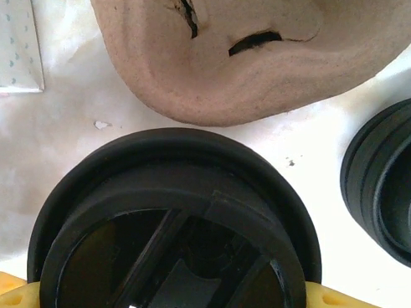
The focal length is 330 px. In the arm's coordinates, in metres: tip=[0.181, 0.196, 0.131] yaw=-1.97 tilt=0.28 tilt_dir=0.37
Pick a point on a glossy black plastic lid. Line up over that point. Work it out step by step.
Glossy black plastic lid: at (171, 284)
Where the gripper would land: (173, 303)
Gap right in the image ≈ 0.001 m
Gap up in the image ≈ 0.010 m
Image right, in the arm's axes = (cos(yaw), sin(yaw)) = (cos(-1.97), sin(-1.97)) = (-0.389, -0.921)
Image up, in the arm's axes = (-sin(yaw), cos(yaw)) = (0.921, -0.389)
Move = gap right × image right + gap up × image up = 0.001 × (-0.389, -0.921) + 0.010 × (0.921, -0.389) = (0.009, -0.005) m
Goal = tip + move = (0.181, 0.196) + (0.009, -0.005) = (0.190, 0.191) m
Length of the move = √(0.009² + (-0.005)²) = 0.010 m
Already lined up (within 0.02 m)? 0.010 < 0.02, so yes
